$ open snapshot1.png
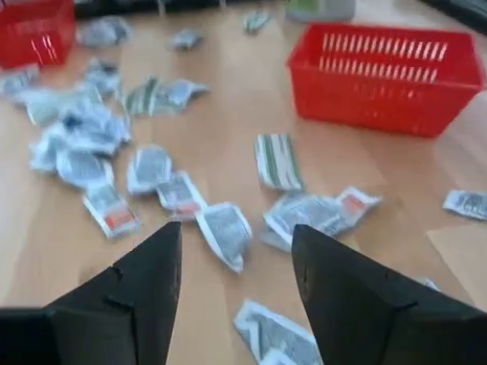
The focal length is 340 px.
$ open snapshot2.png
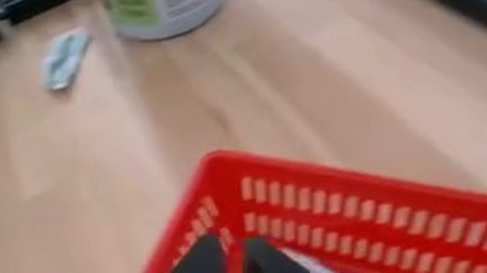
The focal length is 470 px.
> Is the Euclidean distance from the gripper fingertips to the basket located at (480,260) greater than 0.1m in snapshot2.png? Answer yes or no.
Yes.
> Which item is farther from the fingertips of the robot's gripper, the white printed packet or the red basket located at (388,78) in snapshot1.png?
The red basket.
